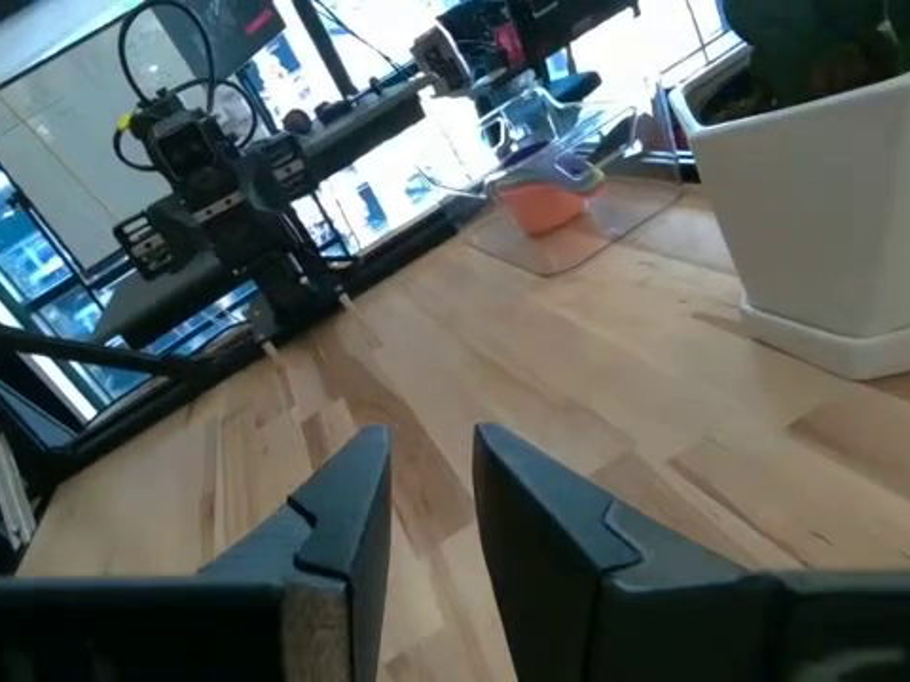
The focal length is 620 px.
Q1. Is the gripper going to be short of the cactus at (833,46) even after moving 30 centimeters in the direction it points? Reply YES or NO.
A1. NO

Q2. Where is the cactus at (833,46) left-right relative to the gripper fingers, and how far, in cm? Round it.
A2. right 17 centimeters

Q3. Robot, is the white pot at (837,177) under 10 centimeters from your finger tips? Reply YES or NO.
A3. NO

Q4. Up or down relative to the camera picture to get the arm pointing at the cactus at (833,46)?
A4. up

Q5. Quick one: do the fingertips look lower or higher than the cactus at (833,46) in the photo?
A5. lower

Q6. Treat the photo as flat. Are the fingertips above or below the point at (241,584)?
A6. above

